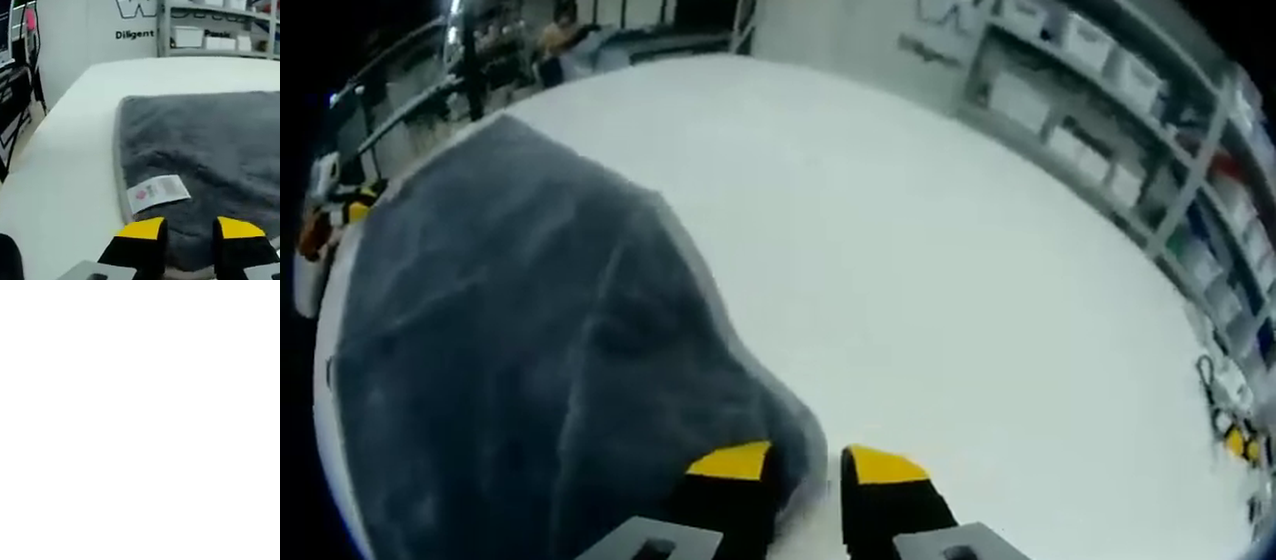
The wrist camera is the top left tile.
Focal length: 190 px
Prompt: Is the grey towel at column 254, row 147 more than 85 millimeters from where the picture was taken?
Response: Yes.

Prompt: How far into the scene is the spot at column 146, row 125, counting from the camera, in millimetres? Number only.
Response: 278

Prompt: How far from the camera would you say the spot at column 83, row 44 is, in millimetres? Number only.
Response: 2277

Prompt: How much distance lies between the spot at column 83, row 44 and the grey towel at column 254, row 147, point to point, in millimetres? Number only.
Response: 2601

